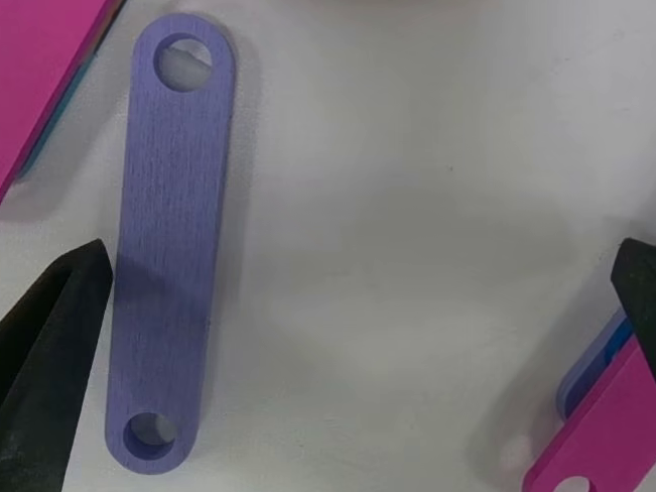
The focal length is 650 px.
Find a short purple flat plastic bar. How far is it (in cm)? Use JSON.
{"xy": [170, 241], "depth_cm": 12.2}
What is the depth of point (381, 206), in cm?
13.1
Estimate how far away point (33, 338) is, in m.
0.10
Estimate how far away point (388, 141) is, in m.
0.13
